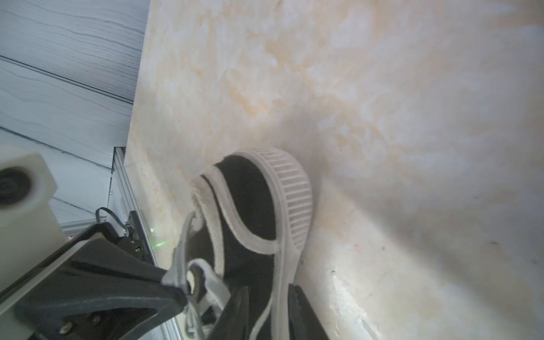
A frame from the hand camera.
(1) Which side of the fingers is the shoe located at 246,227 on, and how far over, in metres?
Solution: Probably 0.013 m left.
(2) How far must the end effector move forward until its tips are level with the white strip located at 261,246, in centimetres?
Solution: It's 1.9 cm.
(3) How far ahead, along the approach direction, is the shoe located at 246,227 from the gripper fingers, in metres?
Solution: 0.020 m ahead.
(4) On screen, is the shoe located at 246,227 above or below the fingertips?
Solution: The shoe located at 246,227 appears above the fingertips in the photo.
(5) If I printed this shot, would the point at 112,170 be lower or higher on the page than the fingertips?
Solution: In the shot, the point at 112,170 appears higher than the fingertips.
